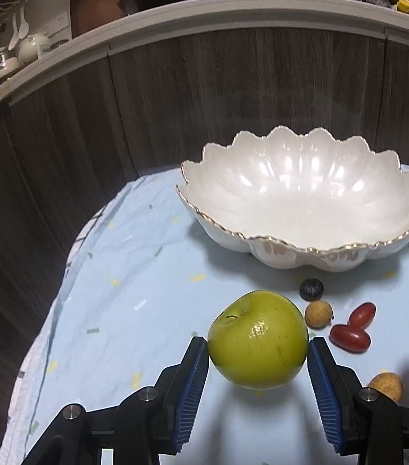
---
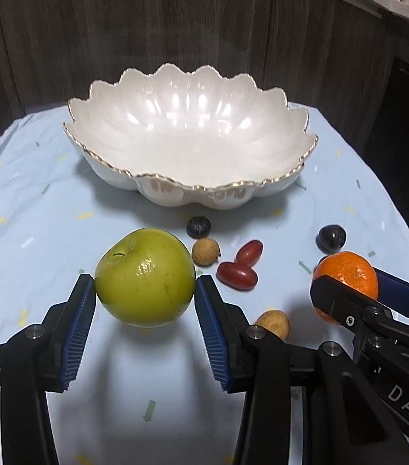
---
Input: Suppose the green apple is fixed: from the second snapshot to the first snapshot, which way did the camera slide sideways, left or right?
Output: Left.
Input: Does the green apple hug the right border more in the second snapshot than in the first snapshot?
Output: No.
